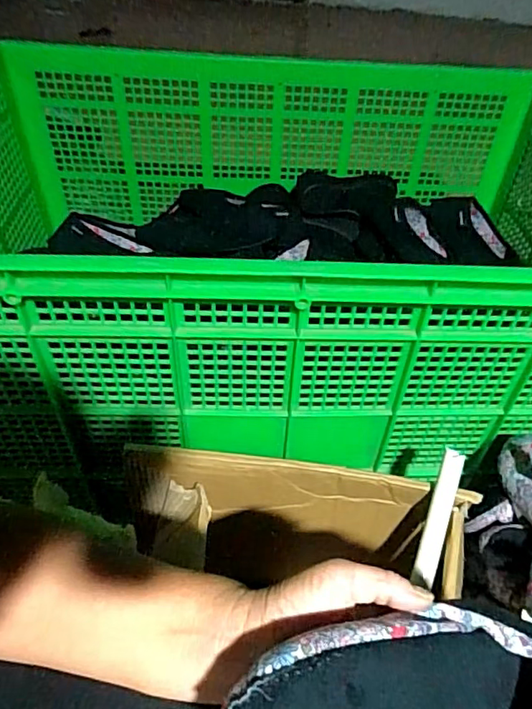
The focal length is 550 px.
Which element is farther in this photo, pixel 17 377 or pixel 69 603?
pixel 17 377

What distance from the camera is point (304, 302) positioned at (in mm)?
586

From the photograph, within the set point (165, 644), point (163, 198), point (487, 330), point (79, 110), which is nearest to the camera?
point (165, 644)

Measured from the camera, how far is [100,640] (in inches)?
12.78

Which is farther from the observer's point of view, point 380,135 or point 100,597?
point 380,135

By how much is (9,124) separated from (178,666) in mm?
1082

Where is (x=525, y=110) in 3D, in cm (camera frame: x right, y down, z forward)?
(52.0, -48.3, 107.5)

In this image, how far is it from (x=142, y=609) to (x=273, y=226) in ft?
2.918

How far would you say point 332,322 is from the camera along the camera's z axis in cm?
63.0

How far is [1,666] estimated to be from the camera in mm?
367

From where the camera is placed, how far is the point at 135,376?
0.680 m

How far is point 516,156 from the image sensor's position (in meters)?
1.114

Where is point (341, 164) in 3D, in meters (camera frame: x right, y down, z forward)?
(0.165, -0.402, 1.164)

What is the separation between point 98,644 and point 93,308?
0.369 m

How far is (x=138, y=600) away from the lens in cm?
33.4

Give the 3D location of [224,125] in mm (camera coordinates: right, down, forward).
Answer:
(-76, -451, 1094)

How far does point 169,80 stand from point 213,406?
647 mm

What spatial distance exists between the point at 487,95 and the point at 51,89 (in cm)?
83.0

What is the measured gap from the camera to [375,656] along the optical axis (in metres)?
0.270

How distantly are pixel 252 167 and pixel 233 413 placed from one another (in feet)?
2.142

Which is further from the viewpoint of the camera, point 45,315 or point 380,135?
point 380,135

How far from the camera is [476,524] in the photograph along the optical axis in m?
0.706

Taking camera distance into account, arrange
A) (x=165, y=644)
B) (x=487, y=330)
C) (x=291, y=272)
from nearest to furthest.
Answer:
(x=165, y=644), (x=291, y=272), (x=487, y=330)
